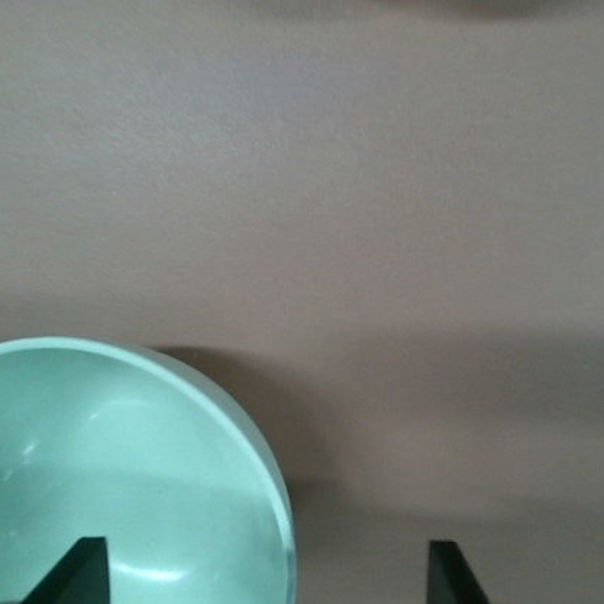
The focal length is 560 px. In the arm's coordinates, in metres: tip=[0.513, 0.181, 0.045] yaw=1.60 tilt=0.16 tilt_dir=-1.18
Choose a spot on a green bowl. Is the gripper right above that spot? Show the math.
Green bowl: pixel (44, 442)
Going straight down, the gripper lands at: (300, 485)
Offset right in the picture ≈ -0.096 m
Offset up in the picture ≈ 0.018 m
Picture right, in the arm's axes = (cos(yaw), sin(yaw)) = (cos(1.60), sin(1.60)) = (-0.029, 1.000)
Picture up, in the arm's axes = (-sin(yaw), cos(yaw)) = (-1.000, -0.029)
Move = offset right × picture right + offset up × picture up = -0.096 × (-0.029, 1.000) + 0.018 × (-1.000, -0.029) = (-0.015, -0.097) m
Goal = tip + move = (0.513, 0.181) + (-0.015, -0.097) = (0.498, 0.084) m
Length of the move = √((-0.015)² + (-0.097)²) = 0.098 m
Lined up (within 0.02 m)? 0.098 ≥ 0.02, so no
